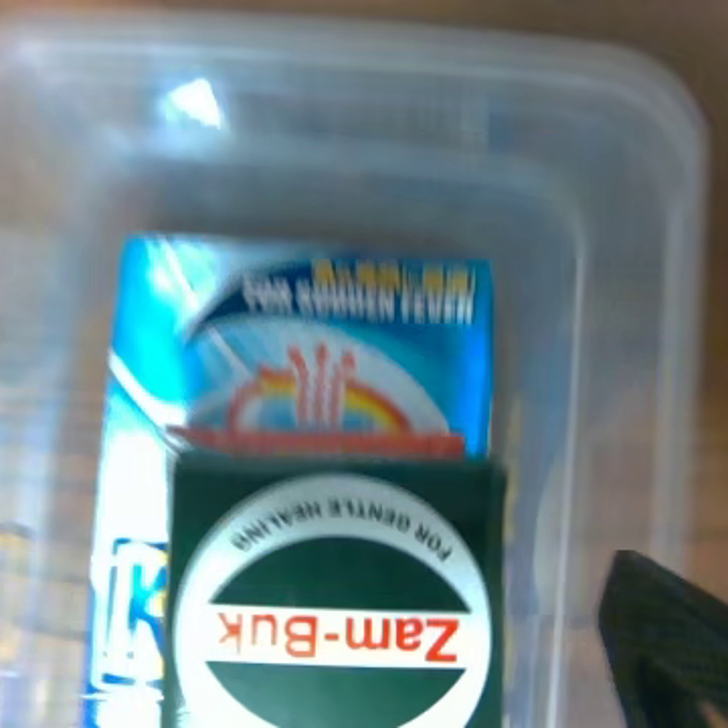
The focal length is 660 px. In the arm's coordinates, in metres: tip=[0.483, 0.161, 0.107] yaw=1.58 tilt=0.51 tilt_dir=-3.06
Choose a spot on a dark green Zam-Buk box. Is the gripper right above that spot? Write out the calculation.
Dark green Zam-Buk box: at (332, 623)
Where the gripper would land: (300, 530)
Error right in the picture ≈ 0.008 m
Error up in the picture ≈ -0.021 m
Picture right, in the arm's axes = (cos(yaw), sin(yaw)) = (cos(1.58), sin(1.58)) = (-0.009, 1.000)
Picture up, in the arm's axes = (-sin(yaw), cos(yaw)) = (-1.000, -0.009)
Move = error right × picture right + error up × picture up = 0.008 × (-0.009, 1.000) + (-0.021) × (-1.000, -0.009) = (0.021, 0.008) m
Target = tip + move = (0.483, 0.161) + (0.021, 0.008) = (0.504, 0.169) m
Length of the move = √(0.021² + 0.008²) = 0.022 m
Lined up (within 0.02 m)? 0.022 ≥ 0.02, so no
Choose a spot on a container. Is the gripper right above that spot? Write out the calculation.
Container: at (397, 140)
Where the gripper would land: (300, 530)
Error right in the picture ≈ 0.030 m
Error up in the picture ≈ 0.115 m
Picture right, in the arm's axes = (cos(yaw), sin(yaw)) = (cos(1.58), sin(1.58)) = (-0.009, 1.000)
Picture up, in the arm's axes = (-sin(yaw), cos(yaw)) = (-1.000, -0.009)
Move = error right × picture right + error up × picture up = 0.030 × (-0.009, 1.000) + 0.115 × (-1.000, -0.009) = (-0.115, 0.029) m
Target = tip + move = (0.483, 0.161) + (-0.115, 0.029) = (0.368, 0.190) m
Length of the move = √((-0.115)² + 0.029²) = 0.119 m
Lined up (within 0.02 m)? 0.119 ≥ 0.02, so no
